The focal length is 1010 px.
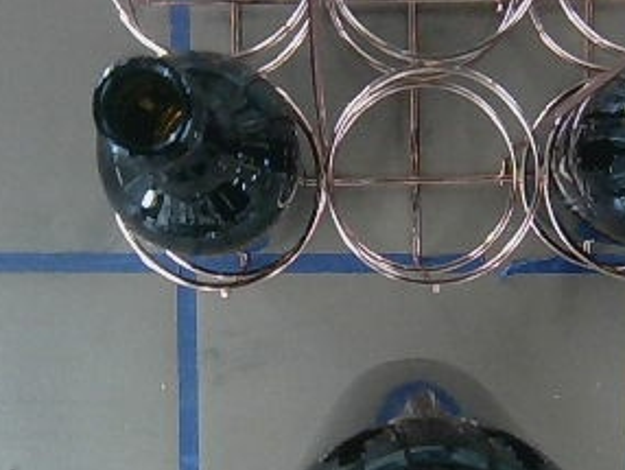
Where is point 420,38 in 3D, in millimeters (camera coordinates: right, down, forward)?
(54, -97, 514)

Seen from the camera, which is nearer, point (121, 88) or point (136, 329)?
point (121, 88)

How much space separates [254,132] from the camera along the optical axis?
345 millimetres

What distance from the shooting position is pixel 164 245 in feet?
1.216

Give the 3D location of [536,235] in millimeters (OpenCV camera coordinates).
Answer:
(114, 0, 511)

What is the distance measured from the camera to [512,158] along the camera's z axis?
0.509 metres

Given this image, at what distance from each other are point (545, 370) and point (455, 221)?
0.091 meters

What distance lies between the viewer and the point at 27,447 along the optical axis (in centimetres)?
53.3

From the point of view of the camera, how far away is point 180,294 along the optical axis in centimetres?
52.6

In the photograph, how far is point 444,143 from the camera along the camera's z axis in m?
0.514

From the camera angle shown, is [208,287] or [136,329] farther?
[136,329]

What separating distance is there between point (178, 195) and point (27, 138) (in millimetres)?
211

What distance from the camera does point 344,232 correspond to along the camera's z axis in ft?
1.640

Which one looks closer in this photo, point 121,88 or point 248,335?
point 121,88

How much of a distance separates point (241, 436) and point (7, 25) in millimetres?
237

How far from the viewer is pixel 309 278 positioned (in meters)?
0.522

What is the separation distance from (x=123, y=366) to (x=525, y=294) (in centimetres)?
21.2

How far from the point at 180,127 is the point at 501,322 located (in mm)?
292

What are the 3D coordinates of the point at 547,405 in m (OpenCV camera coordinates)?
(0.123, 0.089, 0.519)

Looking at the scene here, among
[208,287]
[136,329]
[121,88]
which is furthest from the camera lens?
[136,329]

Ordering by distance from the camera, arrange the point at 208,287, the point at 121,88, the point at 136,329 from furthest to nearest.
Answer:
the point at 136,329, the point at 208,287, the point at 121,88

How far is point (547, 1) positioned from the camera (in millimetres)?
507

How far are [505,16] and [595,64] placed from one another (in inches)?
2.02
